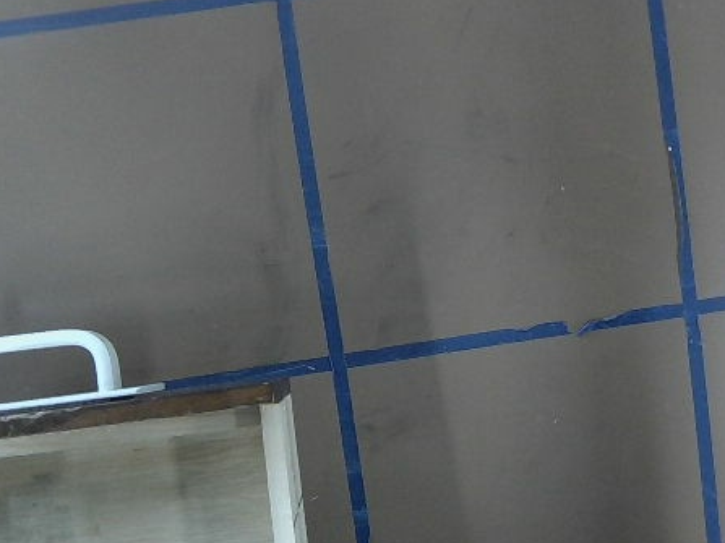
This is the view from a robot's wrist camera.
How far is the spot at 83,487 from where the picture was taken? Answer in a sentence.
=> The distance from the camera to the spot at 83,487 is 37.1 cm.
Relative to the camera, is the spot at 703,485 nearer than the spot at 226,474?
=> No.
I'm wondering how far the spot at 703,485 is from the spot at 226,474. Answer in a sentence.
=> From the spot at 226,474 to the spot at 703,485 it is 33.3 cm.
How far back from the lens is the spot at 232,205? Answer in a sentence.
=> Looking through the camera, the spot at 232,205 is about 49.2 cm away.
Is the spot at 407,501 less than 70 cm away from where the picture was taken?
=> Yes.
